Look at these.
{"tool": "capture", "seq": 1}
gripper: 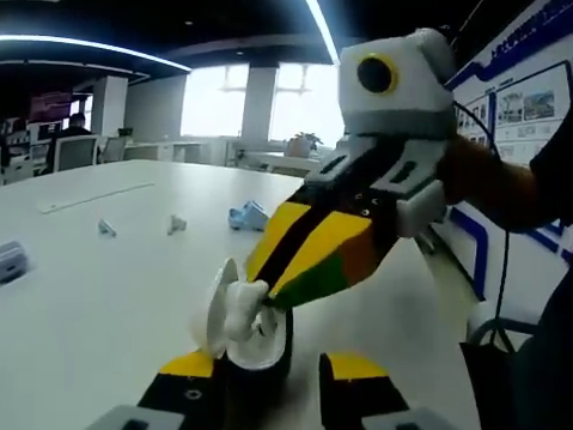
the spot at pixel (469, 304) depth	1533 mm
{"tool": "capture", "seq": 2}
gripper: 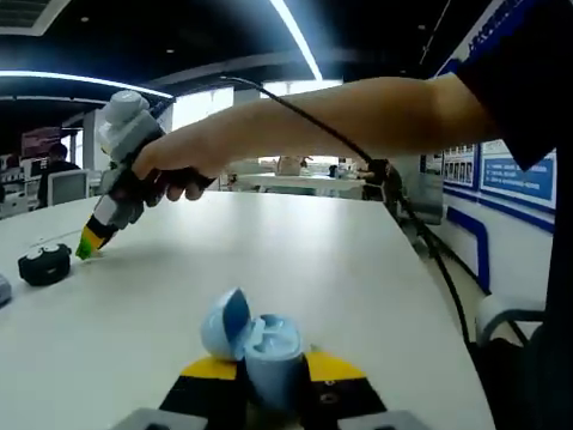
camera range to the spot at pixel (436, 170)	3243 mm
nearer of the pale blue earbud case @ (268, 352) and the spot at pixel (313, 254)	the pale blue earbud case @ (268, 352)
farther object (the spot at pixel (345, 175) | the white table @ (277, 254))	the spot at pixel (345, 175)
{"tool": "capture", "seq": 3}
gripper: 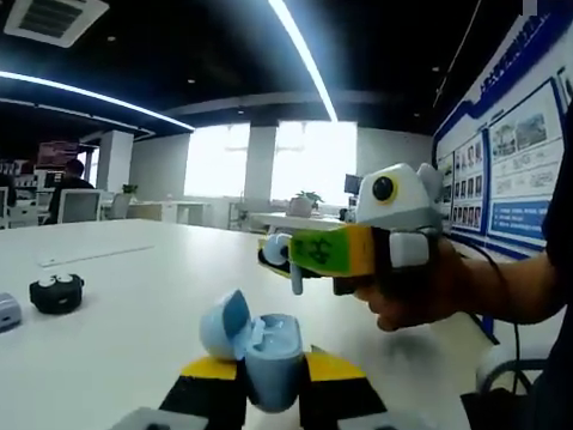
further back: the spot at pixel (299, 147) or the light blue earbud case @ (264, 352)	the spot at pixel (299, 147)
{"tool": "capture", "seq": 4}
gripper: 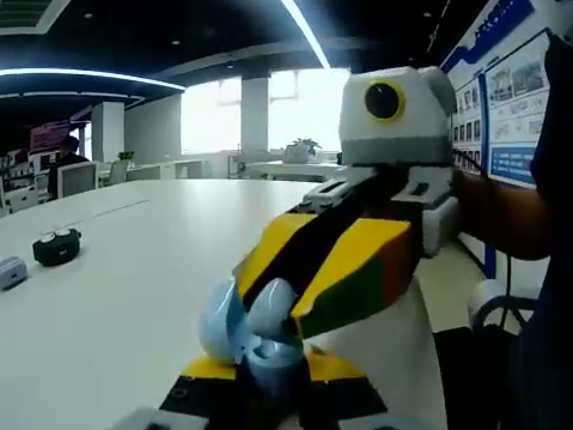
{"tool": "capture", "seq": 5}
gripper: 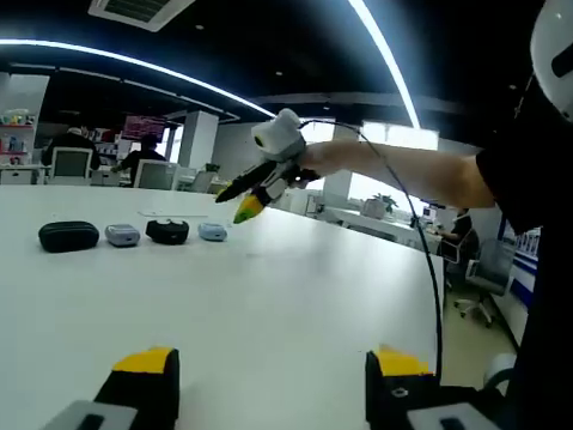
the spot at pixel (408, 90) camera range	3039 mm
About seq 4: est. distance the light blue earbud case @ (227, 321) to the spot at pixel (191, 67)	5387 mm
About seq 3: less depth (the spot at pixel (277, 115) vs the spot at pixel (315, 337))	the spot at pixel (315, 337)
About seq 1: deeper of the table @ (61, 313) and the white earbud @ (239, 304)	the table
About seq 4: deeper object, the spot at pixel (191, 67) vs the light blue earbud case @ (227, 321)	the spot at pixel (191, 67)
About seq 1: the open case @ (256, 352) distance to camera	87 mm
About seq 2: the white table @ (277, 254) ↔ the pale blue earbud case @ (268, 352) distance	214 mm
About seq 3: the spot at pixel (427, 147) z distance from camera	4267 mm
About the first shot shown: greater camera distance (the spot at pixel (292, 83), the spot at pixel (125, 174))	the spot at pixel (292, 83)
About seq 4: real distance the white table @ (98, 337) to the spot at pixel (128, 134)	7442 mm
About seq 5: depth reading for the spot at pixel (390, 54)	2171 mm
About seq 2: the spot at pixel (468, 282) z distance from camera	1830 mm
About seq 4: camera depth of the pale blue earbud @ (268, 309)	66 mm
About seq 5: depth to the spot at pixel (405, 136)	4532 mm
